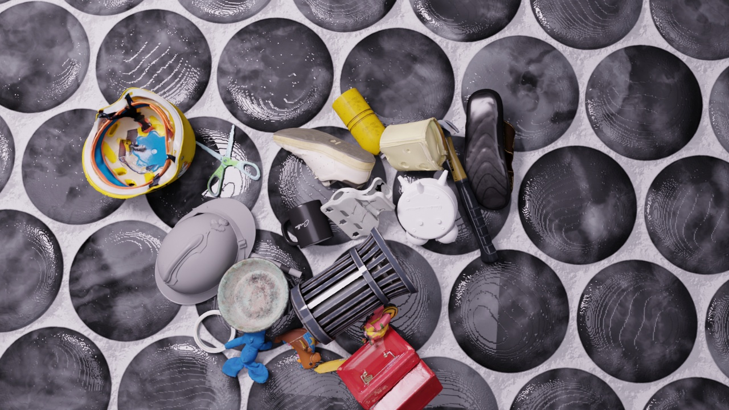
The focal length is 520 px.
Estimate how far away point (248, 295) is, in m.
1.095
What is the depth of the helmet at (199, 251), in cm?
111.8
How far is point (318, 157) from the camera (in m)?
1.121
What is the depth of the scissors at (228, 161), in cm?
119.7
